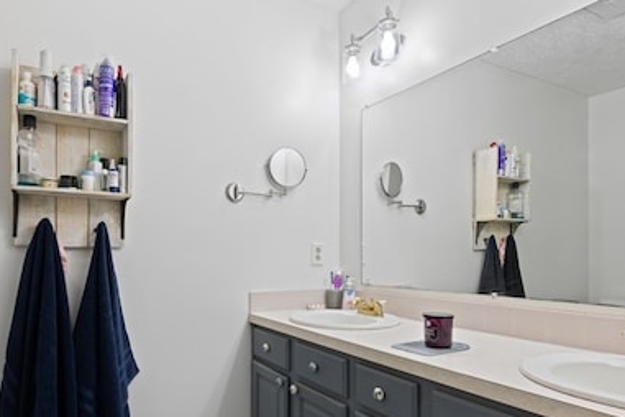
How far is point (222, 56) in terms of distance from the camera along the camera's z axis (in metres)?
2.14

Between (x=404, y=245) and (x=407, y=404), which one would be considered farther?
(x=404, y=245)

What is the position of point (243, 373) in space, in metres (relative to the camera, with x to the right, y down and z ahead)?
(-0.36, 0.85, 2.04)

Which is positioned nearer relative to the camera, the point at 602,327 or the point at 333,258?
the point at 602,327

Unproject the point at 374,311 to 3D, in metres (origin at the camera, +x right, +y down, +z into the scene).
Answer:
(0.29, 0.50, 2.02)

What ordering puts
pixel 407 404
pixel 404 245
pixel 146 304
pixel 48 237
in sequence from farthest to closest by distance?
pixel 404 245
pixel 146 304
pixel 48 237
pixel 407 404

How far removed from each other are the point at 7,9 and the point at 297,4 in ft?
4.59

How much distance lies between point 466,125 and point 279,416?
1.49m

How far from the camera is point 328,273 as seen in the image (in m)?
2.39

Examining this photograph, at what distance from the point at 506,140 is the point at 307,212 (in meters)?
1.02

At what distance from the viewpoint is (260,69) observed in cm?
226

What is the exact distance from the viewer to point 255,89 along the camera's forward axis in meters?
2.23

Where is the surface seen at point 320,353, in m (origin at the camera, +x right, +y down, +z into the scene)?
(0.02, 0.56, 1.57)

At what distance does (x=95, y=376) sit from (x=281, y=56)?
1.80m

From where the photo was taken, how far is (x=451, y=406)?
3.63ft

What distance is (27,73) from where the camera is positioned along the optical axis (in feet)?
5.09

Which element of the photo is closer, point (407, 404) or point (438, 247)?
point (407, 404)

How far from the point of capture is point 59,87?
1.57 m

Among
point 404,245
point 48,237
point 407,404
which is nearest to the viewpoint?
point 407,404

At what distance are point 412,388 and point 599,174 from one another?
3.01ft

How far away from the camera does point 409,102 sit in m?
2.16

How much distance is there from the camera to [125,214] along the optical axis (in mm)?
1765

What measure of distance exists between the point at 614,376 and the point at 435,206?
988 millimetres
